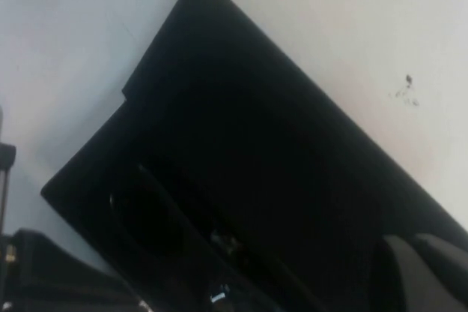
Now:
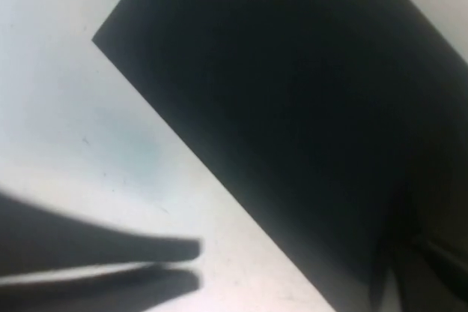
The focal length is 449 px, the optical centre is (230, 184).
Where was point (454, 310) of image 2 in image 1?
on the gripper
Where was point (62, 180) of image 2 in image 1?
out of view
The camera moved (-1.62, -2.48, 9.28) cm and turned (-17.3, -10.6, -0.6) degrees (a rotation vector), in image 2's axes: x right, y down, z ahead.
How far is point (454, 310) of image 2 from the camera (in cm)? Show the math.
Same point in image 1: it moves with the camera, so can't triangulate
Estimated depth: about 8.4 cm
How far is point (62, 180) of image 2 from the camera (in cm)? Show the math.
Same point in image 1: out of view, so can't triangulate
Estimated depth: about 19.9 cm
